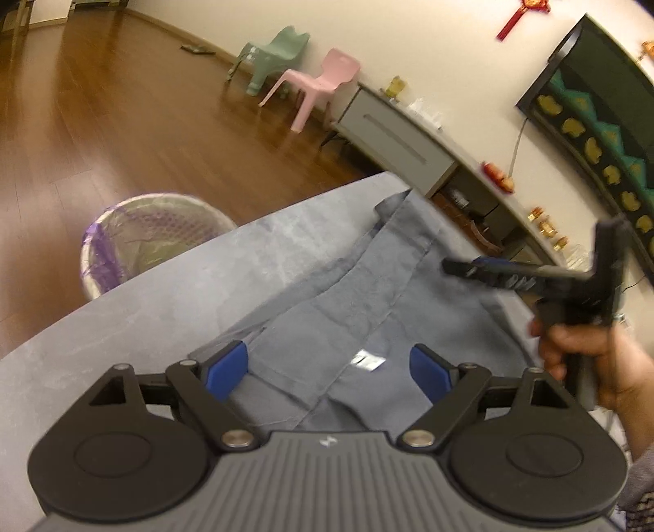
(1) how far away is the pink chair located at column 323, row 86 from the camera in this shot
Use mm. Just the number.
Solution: 1552
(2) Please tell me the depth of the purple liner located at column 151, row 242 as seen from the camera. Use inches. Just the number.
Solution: 19.1
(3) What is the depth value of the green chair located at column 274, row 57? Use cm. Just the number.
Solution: 153.5
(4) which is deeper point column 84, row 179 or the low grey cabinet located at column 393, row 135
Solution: low grey cabinet located at column 393, row 135
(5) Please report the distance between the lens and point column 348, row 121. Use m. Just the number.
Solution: 1.461
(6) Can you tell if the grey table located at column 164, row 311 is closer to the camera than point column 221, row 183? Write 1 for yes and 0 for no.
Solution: 1
